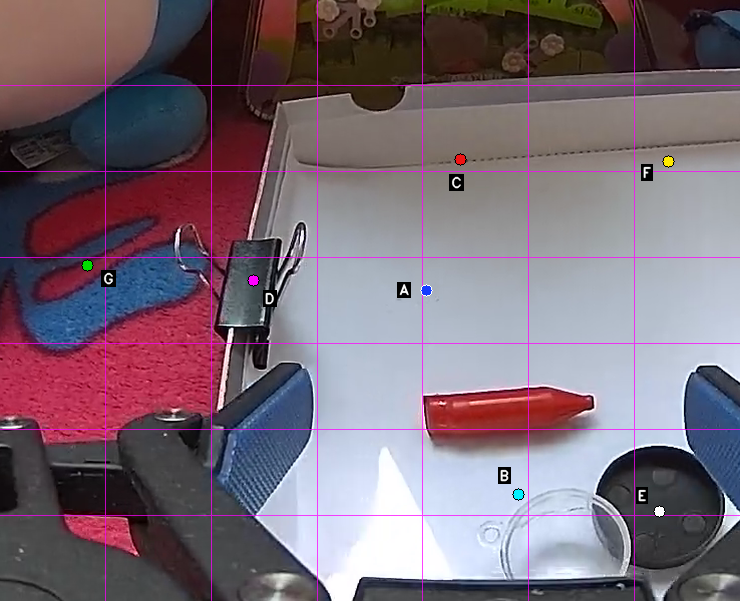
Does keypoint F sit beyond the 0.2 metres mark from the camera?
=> Yes.
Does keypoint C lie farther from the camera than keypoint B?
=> Yes.
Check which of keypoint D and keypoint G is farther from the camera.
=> keypoint G
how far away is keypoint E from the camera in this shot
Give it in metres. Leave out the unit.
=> 0.175
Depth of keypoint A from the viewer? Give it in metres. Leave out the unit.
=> 0.240
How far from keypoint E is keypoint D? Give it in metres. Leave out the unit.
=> 0.124
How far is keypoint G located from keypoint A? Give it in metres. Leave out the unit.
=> 0.128
